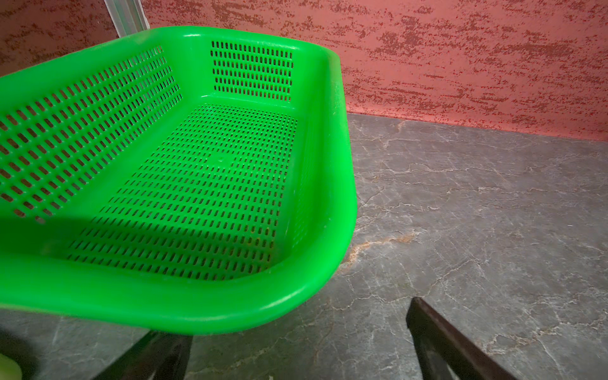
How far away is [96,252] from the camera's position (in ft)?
0.590

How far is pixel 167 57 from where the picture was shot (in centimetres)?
29.8

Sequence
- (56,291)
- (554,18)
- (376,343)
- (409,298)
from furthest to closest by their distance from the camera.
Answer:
1. (554,18)
2. (409,298)
3. (376,343)
4. (56,291)

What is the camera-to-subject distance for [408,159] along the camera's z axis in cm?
32.3

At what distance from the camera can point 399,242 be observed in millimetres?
225

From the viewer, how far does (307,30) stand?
34.8 cm

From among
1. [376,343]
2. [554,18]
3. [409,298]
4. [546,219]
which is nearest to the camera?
[376,343]

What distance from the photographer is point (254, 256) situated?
0.196 metres

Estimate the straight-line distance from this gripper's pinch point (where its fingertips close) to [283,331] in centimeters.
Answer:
8.6

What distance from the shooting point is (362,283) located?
0.192 m

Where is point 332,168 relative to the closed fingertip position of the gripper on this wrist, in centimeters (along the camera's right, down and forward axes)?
(2.1, -6.3, 4.3)

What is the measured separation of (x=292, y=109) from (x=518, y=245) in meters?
0.340

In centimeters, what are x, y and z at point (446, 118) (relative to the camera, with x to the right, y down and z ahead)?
(29.6, -13.5, 43.8)

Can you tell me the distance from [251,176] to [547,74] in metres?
0.534

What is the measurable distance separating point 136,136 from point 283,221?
0.672 ft

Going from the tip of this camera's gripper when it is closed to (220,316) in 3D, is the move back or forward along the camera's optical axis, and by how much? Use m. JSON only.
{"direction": "back", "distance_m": 0.020}

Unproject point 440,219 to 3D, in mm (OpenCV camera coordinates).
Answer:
(163, 34, 250)

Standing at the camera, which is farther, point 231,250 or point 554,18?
point 554,18

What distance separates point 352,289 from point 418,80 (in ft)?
1.239

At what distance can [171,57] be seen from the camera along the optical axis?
30.4 centimetres

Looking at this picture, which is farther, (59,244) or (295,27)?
(295,27)

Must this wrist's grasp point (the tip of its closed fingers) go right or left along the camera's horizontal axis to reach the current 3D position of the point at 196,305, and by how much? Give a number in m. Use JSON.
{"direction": "left", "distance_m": 0.036}

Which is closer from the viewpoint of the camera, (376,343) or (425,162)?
(376,343)

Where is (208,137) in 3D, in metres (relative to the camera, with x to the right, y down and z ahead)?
(-0.130, -0.067, 0.300)

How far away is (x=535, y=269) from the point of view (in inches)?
8.60

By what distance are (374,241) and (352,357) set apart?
10.0 centimetres

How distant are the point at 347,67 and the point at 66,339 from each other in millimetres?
452
